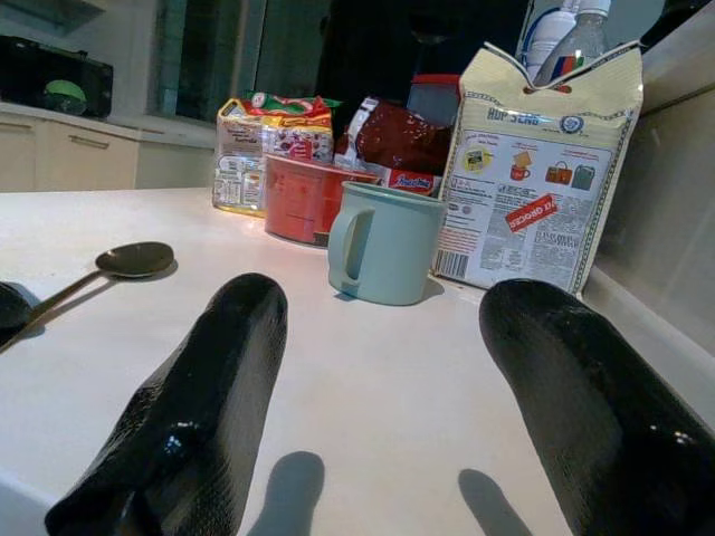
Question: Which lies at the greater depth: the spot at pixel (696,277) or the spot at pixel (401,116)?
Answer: the spot at pixel (401,116)

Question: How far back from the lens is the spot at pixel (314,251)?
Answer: 45.7 centimeters

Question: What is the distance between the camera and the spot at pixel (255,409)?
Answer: 7.9 centimeters

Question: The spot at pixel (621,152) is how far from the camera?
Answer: 37.6 centimeters

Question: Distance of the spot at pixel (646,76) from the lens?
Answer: 38.5 centimeters

